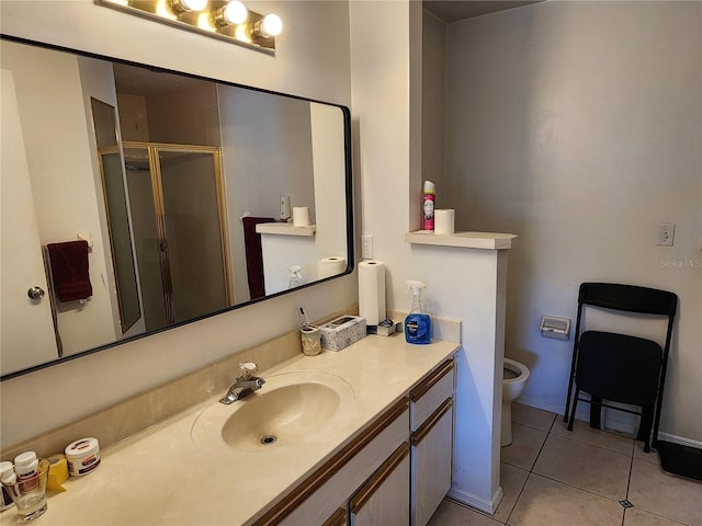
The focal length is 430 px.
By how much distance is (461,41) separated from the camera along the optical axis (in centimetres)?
272

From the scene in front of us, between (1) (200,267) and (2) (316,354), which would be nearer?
(1) (200,267)

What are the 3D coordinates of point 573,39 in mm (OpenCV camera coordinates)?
(1219, -1226, 2350)

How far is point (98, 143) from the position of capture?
110cm

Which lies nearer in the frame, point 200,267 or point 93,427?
point 93,427

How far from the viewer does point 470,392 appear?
6.11ft

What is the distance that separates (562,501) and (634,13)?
2.42 m

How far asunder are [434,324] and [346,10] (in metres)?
1.44

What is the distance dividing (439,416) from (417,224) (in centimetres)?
84

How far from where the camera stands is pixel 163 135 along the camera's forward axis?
127cm

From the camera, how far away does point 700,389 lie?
2.25 meters

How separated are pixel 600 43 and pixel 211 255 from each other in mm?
2293

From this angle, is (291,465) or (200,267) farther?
(200,267)

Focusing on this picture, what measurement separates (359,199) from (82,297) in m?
1.25

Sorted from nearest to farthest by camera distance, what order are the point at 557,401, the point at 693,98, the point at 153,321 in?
the point at 153,321 < the point at 693,98 < the point at 557,401

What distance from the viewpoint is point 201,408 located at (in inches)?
52.6

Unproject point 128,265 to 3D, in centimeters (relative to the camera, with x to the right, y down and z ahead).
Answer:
(-62, 1, 119)

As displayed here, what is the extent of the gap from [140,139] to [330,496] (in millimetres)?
1110

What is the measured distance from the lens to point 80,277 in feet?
3.56

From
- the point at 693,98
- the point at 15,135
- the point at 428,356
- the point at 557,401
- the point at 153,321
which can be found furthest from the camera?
the point at 557,401

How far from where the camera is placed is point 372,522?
132cm

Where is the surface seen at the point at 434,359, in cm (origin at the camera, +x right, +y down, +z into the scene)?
(32, 38, 165)

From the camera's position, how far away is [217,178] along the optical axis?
1.42 m
